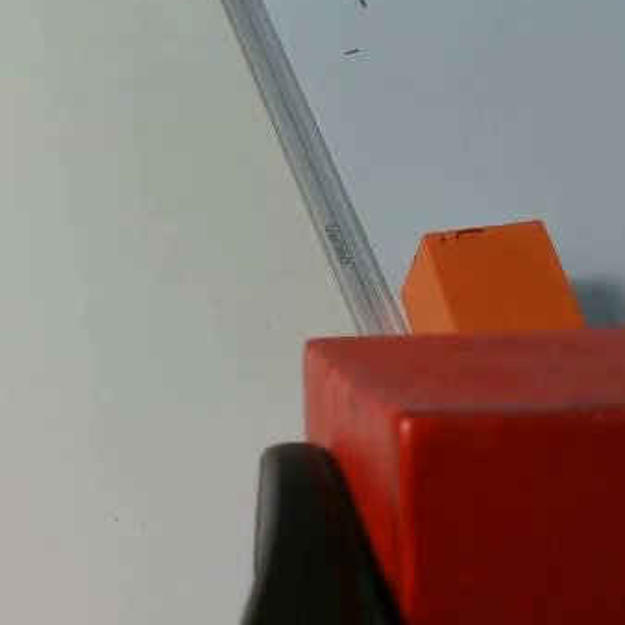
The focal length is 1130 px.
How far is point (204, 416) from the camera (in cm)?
45.9
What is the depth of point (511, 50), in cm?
56.7
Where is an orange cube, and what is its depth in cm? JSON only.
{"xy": [490, 278], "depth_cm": 43.2}
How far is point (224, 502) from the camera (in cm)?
43.9
